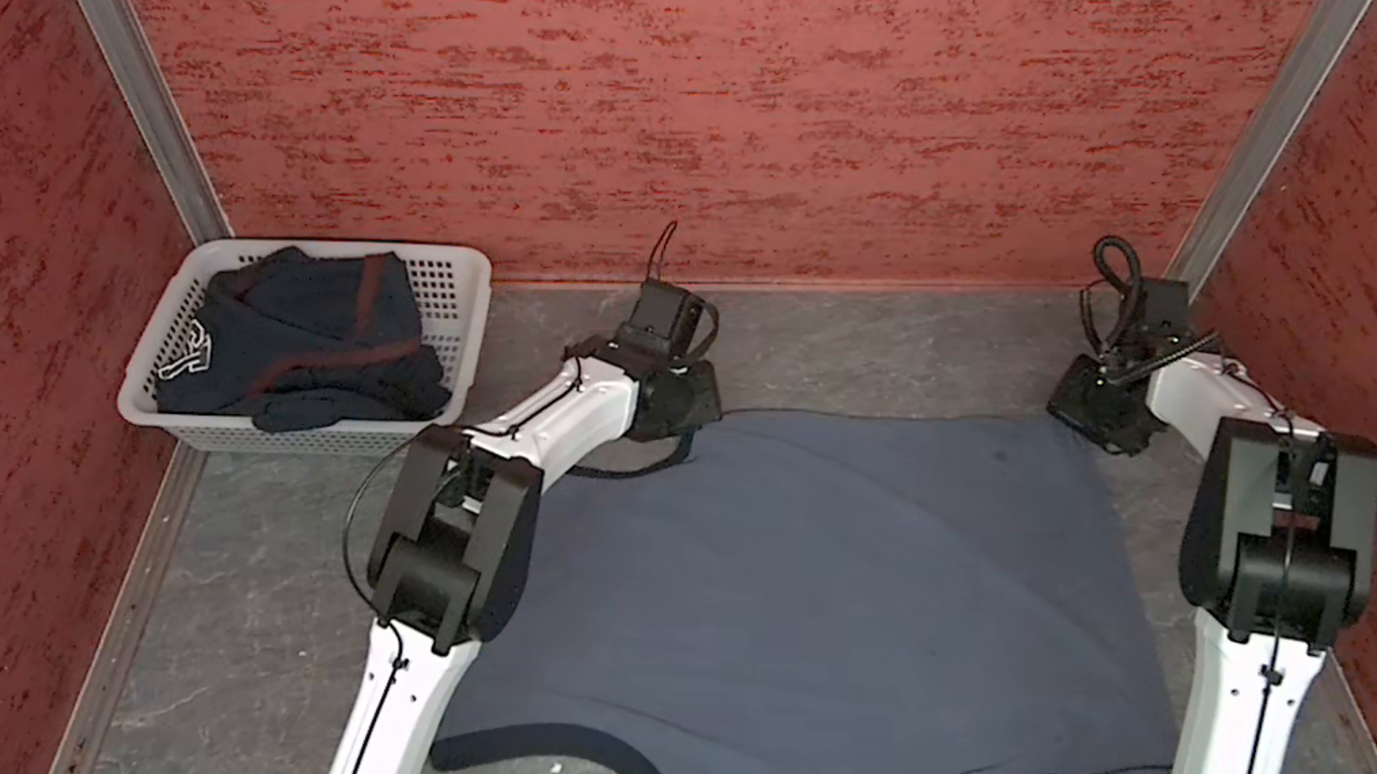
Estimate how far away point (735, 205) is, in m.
1.168
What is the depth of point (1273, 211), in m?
1.100
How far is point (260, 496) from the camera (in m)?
1.039
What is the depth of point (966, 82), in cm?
104.0
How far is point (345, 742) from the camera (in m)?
0.659
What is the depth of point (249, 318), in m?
1.066
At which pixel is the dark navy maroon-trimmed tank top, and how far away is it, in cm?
(288, 337), 107.0 cm
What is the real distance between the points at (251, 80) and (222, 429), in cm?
37.3
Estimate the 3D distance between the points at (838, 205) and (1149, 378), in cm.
44.5
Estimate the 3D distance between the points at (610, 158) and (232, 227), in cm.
48.1
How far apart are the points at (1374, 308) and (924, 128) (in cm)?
47.0
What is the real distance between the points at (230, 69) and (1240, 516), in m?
1.012
